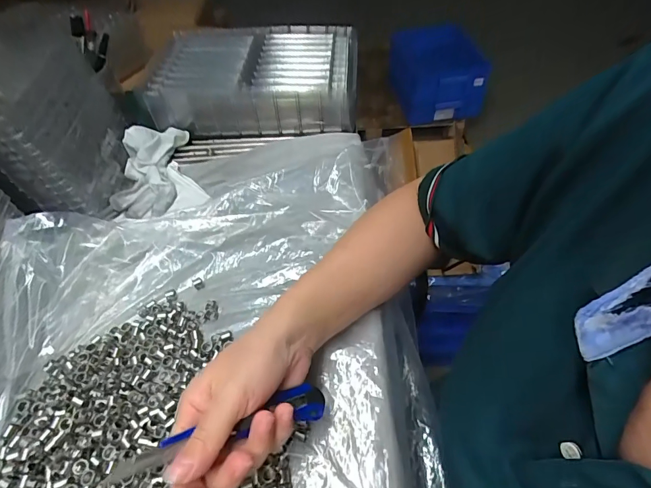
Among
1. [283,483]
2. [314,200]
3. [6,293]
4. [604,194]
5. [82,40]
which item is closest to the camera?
[604,194]

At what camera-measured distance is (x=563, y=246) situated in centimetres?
21.9

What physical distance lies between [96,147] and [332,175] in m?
0.273

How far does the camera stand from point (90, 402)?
0.322 m

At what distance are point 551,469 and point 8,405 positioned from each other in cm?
40.0

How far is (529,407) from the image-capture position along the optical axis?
0.229 meters

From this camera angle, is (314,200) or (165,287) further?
(314,200)

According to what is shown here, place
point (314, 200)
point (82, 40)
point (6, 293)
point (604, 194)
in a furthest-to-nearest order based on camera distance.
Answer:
1. point (82, 40)
2. point (314, 200)
3. point (6, 293)
4. point (604, 194)

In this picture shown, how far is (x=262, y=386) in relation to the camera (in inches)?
9.96

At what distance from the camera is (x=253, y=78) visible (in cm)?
52.7

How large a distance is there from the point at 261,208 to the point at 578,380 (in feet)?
1.080

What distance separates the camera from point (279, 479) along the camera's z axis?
28.5cm

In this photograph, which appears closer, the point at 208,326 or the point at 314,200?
the point at 208,326

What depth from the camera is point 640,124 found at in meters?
0.189

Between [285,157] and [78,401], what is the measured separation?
32.8 cm

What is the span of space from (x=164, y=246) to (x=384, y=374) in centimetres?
25.5

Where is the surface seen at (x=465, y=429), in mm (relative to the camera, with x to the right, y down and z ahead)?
(94, 125, 264)

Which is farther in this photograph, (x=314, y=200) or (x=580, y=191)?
(x=314, y=200)

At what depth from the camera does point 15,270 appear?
0.349m

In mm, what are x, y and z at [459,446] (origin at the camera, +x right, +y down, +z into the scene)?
(91, 138, 268)

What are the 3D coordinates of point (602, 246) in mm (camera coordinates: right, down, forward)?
(143, 1, 203)

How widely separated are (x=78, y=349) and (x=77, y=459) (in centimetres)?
9.7

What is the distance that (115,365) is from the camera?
1.139ft
